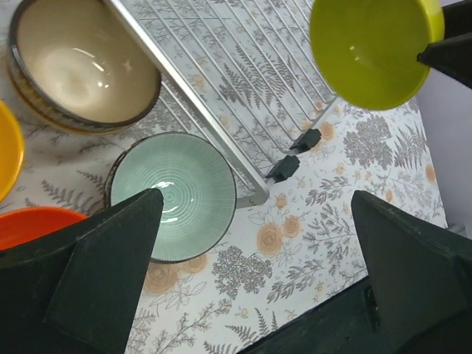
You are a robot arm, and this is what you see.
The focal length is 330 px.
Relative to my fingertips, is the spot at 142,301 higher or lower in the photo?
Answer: lower
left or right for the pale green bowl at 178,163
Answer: left
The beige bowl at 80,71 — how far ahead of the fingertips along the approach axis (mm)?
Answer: 158 mm
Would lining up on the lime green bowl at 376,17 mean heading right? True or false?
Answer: true
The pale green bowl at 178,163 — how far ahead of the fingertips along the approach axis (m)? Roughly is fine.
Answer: 0.11 m
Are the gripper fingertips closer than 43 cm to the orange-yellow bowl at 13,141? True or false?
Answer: true
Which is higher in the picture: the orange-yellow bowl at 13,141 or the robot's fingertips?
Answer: the orange-yellow bowl at 13,141
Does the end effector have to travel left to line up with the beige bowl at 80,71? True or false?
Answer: true
